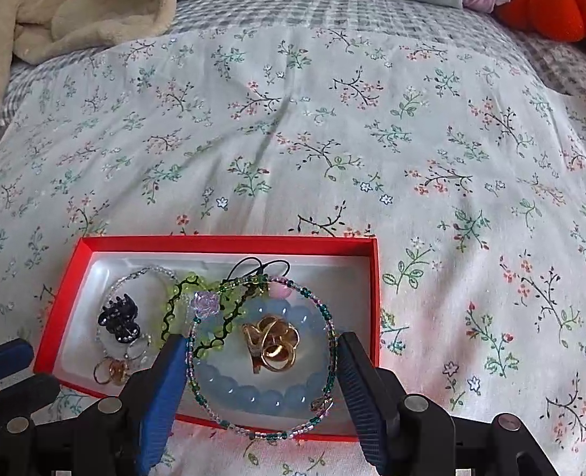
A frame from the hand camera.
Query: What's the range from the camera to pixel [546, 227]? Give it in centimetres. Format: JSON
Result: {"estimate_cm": 21.1}
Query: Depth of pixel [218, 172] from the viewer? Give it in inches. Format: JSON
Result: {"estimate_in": 10.4}
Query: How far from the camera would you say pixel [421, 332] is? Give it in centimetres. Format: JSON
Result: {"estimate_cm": 18.5}
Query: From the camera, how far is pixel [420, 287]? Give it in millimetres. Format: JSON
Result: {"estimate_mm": 200}
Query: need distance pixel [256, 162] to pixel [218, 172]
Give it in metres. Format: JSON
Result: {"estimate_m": 0.032}
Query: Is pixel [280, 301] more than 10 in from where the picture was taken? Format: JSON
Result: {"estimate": false}
